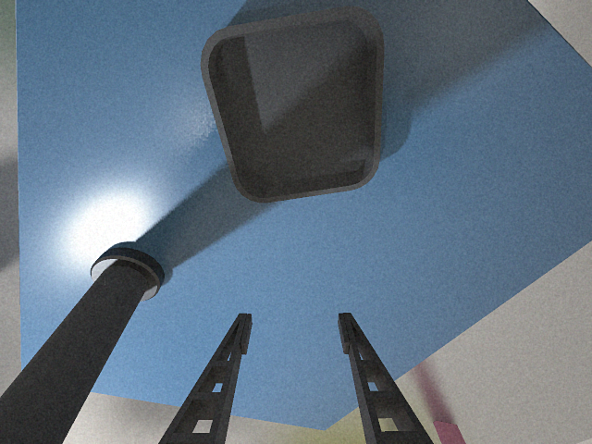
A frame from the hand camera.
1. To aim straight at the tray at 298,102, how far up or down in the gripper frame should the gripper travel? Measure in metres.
Up 0.096 metres
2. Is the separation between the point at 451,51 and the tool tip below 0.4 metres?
Yes
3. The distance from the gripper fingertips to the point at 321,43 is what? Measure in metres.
Roughly 0.237 metres
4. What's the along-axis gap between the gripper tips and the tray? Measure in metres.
Roughly 0.193 metres
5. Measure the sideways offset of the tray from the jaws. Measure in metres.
Right 0.004 metres
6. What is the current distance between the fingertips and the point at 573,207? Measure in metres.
Roughly 0.447 metres
